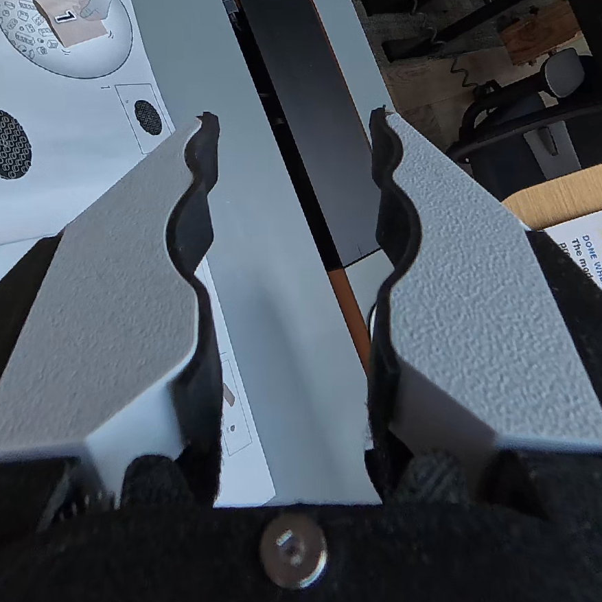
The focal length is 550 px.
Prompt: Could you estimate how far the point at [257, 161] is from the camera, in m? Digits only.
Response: 0.422

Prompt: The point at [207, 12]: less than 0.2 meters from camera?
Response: No

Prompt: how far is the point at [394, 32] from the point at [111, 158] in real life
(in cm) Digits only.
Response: 183.8

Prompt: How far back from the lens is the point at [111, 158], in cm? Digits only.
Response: 33.4

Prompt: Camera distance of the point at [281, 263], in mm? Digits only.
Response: 426

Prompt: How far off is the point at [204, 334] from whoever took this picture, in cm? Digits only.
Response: 7.9

